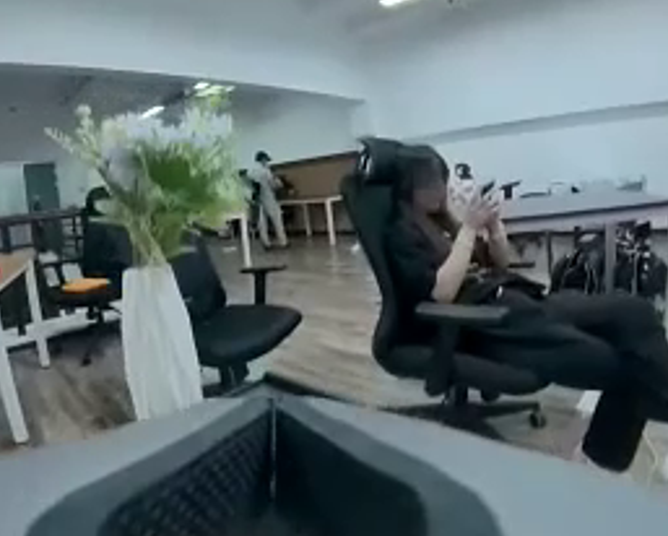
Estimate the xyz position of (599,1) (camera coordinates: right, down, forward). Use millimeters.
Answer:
(2955, -2677, 3275)

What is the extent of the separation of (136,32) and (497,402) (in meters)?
3.67

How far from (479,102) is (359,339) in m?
3.51

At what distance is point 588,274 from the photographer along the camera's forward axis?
2222 millimetres

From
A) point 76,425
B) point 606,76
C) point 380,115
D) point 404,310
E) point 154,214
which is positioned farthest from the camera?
point 380,115

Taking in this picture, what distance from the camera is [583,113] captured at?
3820 millimetres

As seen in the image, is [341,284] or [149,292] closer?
[149,292]

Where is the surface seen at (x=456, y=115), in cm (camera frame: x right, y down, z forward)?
(157.1, -185.4, 463.3)

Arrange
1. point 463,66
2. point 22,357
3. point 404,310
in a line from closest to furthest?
point 404,310 < point 22,357 < point 463,66

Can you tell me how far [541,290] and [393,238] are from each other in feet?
1.57

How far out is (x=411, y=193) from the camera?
1.33 m

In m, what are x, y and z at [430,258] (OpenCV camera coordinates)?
(0.292, -0.024, 1.198)

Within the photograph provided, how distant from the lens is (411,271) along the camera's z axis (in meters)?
1.19

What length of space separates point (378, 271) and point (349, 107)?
15.772 feet

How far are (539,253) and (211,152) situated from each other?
14.666 feet

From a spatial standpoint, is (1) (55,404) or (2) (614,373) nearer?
(2) (614,373)

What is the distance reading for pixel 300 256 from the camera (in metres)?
5.19

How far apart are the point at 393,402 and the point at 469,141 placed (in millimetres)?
3909

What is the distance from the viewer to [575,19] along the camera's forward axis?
137.15 inches

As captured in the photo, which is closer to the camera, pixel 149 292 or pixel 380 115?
pixel 149 292

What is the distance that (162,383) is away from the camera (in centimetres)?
34.6

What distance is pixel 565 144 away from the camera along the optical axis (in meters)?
4.07

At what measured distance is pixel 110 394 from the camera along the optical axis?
1848 mm
